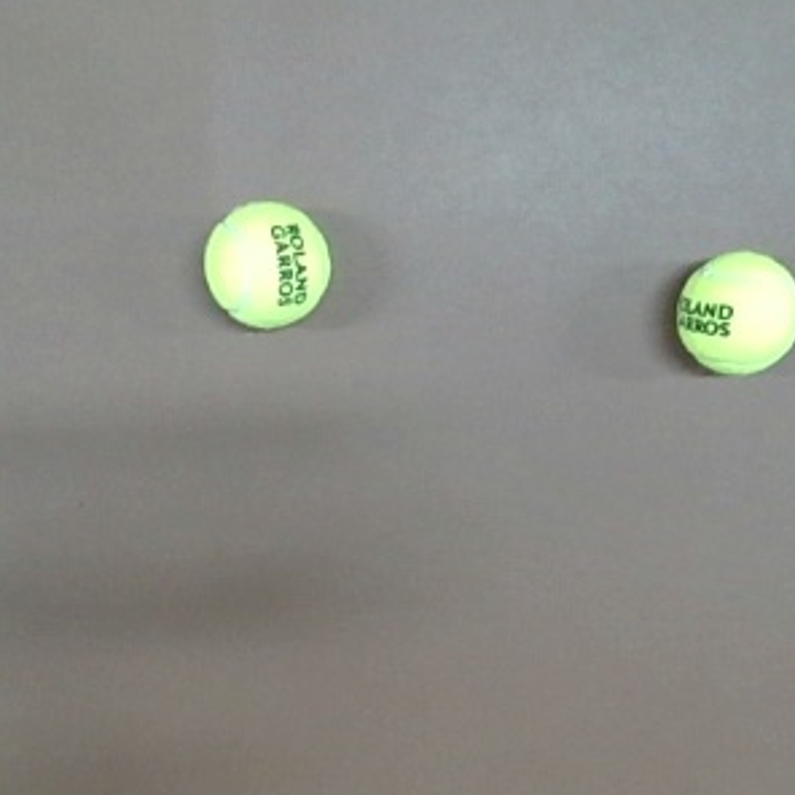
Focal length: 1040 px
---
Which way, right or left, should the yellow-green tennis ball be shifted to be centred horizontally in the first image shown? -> right
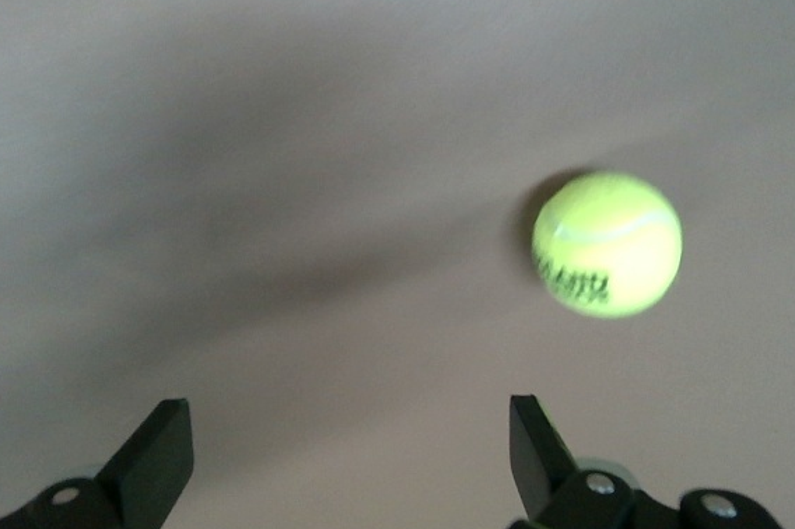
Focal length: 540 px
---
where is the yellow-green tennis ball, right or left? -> right
